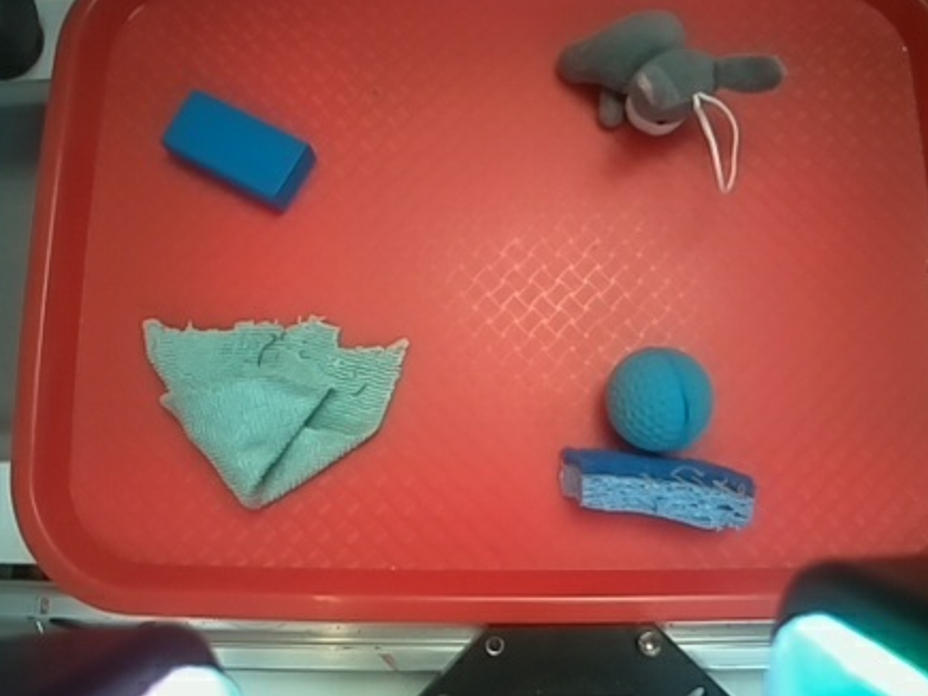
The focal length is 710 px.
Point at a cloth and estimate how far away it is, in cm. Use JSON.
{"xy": [272, 404], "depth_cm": 27.3}
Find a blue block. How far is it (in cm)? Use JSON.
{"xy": [240, 148], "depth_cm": 29.0}
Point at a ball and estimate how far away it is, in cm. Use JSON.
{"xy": [662, 400], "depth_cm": 25.9}
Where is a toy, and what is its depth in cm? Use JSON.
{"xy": [662, 73], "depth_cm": 26.4}
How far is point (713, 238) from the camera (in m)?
0.300
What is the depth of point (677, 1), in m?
0.312
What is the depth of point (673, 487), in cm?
26.2
